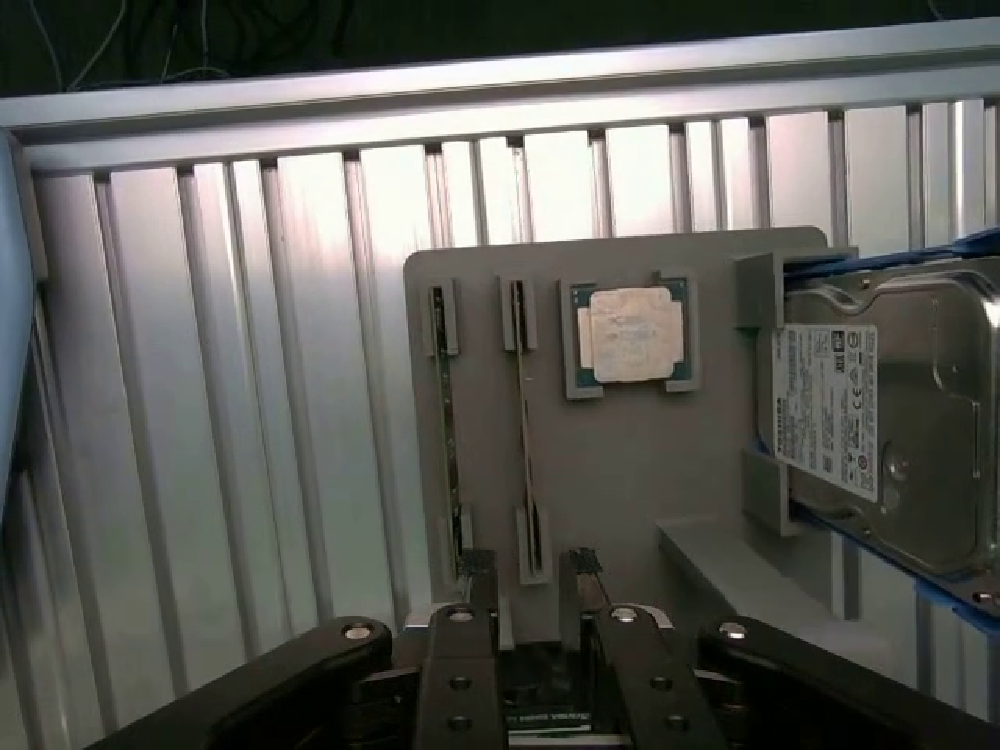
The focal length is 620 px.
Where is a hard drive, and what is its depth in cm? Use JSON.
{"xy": [883, 358], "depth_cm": 20.4}
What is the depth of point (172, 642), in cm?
31.6
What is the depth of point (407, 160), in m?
0.298
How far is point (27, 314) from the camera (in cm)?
26.5
